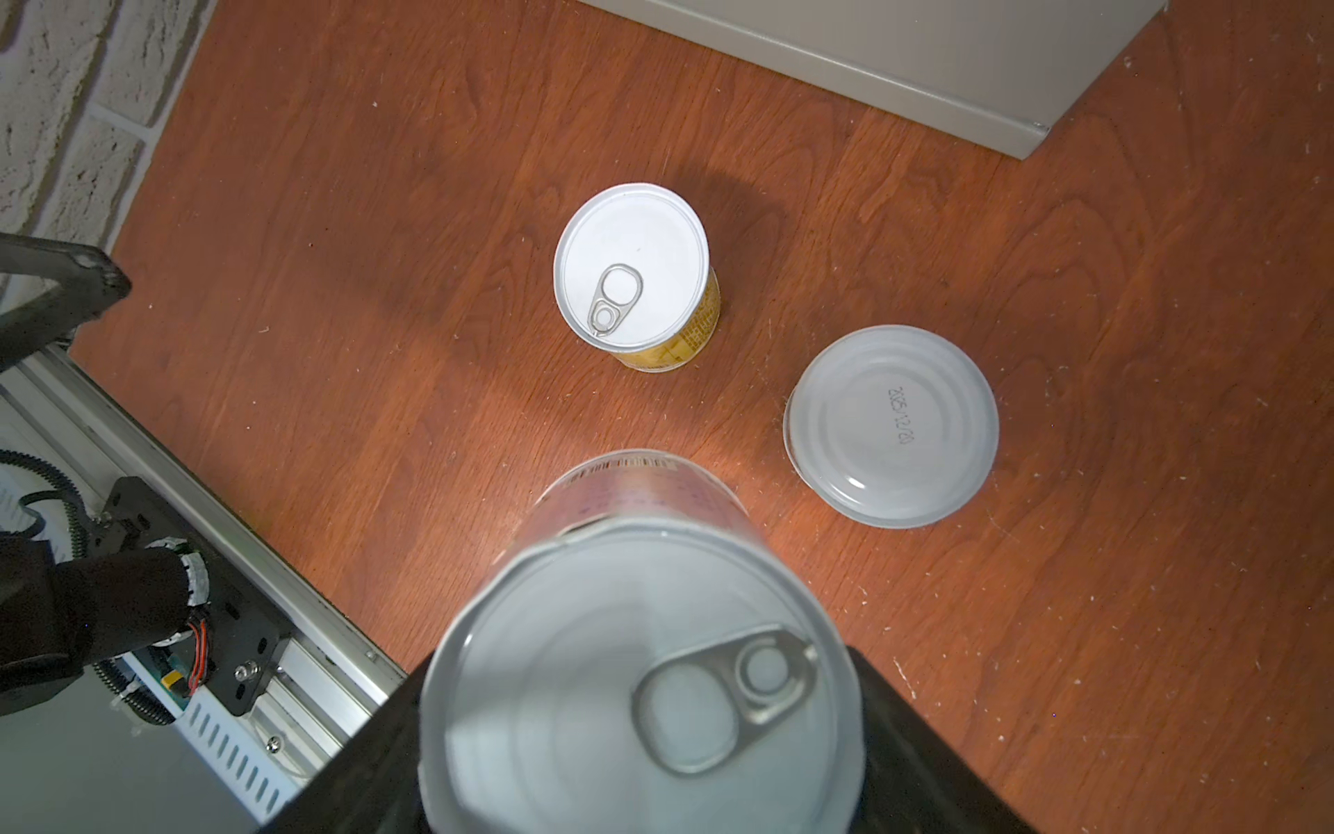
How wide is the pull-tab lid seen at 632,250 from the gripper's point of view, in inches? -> About 2.9 inches
